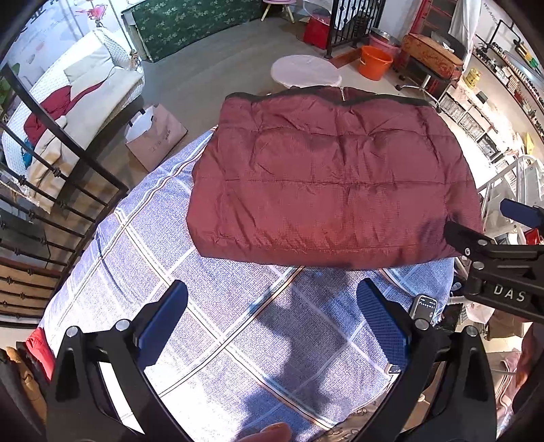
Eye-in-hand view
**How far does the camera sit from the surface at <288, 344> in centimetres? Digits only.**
29.0

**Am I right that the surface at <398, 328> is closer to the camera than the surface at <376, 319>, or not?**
yes

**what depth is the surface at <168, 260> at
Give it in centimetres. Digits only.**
34.1

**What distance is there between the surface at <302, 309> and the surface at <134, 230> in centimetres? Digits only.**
35.4

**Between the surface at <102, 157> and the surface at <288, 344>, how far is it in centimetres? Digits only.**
156.5

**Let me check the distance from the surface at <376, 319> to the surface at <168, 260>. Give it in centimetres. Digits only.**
34.8

